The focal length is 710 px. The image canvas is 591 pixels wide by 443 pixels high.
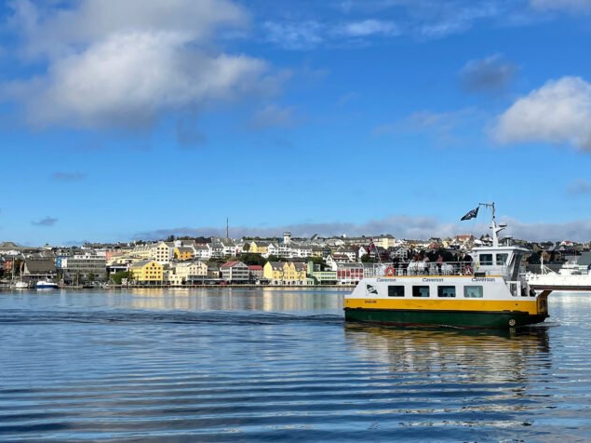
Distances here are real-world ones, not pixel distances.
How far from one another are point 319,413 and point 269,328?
27.8 m

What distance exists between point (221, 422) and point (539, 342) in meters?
22.2

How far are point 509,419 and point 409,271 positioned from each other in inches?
1063

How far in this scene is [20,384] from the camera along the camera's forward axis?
19.3 metres

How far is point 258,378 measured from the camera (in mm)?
20377

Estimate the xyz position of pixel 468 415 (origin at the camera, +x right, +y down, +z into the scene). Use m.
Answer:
(3.77, 4.23, 15.30)

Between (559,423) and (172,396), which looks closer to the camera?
(559,423)

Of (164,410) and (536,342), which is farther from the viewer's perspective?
(536,342)

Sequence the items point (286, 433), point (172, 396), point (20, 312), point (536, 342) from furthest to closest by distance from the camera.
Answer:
point (20, 312) > point (536, 342) > point (172, 396) > point (286, 433)

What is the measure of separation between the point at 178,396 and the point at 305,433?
4.91 m

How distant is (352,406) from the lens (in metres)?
16.1

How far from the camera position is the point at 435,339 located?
3387 centimetres

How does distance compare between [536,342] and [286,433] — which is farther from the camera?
[536,342]

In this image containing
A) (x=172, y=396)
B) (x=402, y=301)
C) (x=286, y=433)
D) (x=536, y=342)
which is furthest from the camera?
(x=402, y=301)

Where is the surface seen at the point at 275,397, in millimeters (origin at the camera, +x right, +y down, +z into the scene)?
(-498, 4304, 17212)

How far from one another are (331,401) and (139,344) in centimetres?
1708

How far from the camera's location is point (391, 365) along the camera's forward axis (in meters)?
23.9

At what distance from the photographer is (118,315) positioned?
58604 millimetres

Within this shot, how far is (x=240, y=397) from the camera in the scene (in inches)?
677

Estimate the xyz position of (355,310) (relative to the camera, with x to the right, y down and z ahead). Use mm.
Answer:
(3637, 5429, 42980)

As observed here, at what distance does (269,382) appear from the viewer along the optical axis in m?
19.5

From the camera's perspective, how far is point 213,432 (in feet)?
44.7

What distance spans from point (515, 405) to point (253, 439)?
6.88m
